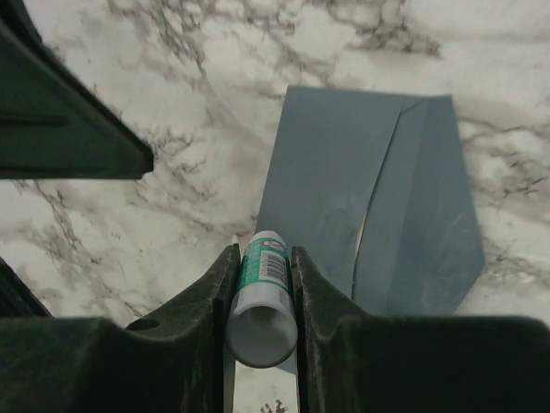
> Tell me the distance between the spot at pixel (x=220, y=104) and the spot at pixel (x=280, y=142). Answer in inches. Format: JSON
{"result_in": 2.9}
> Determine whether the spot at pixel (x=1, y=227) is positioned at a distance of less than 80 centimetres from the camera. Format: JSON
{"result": true}
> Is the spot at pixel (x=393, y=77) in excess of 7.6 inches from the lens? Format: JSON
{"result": true}
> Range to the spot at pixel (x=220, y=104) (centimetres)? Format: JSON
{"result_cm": 32.7}
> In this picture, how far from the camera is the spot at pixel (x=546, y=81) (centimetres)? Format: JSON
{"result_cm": 23.3}
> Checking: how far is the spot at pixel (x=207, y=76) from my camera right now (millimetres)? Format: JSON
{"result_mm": 337}
